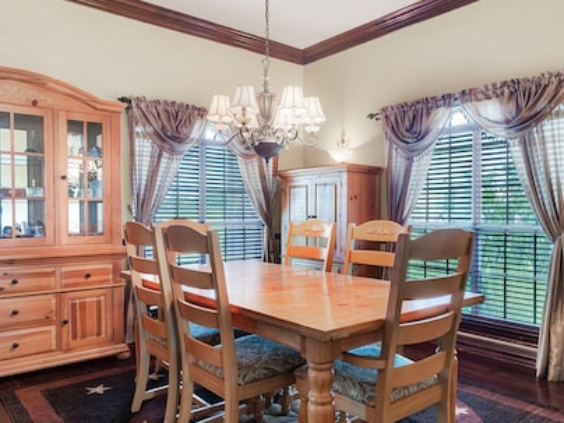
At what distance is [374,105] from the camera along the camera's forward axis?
14.7 feet

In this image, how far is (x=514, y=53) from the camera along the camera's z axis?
3.42m

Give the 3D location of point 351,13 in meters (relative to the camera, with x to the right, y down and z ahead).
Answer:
(0.64, -1.81, 4.22)

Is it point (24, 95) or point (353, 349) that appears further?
point (24, 95)

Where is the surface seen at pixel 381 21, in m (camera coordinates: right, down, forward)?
(0.94, -1.78, 4.30)

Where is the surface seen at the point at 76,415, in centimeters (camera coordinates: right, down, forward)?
(-114, 114, 263)

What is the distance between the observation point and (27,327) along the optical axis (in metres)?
3.22

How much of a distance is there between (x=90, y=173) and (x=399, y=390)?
286 centimetres

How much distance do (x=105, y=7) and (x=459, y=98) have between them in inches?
120

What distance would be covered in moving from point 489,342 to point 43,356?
3.30 m

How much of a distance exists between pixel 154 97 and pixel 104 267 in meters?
1.66

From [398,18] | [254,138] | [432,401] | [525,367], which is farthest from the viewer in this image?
[398,18]

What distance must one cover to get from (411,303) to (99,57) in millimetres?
3394

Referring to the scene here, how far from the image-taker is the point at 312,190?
14.6 feet

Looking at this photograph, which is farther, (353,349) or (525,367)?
(525,367)

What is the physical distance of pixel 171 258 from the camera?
209 centimetres

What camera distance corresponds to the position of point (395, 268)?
1.58 metres

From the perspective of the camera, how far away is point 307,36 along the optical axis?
483cm

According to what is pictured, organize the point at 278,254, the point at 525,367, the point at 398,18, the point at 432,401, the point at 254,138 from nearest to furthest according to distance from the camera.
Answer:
1. the point at 432,401
2. the point at 254,138
3. the point at 525,367
4. the point at 398,18
5. the point at 278,254

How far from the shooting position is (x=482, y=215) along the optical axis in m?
3.62

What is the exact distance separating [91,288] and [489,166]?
3.17 m

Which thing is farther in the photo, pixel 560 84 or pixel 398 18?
pixel 398 18

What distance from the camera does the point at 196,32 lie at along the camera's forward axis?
4.53 meters
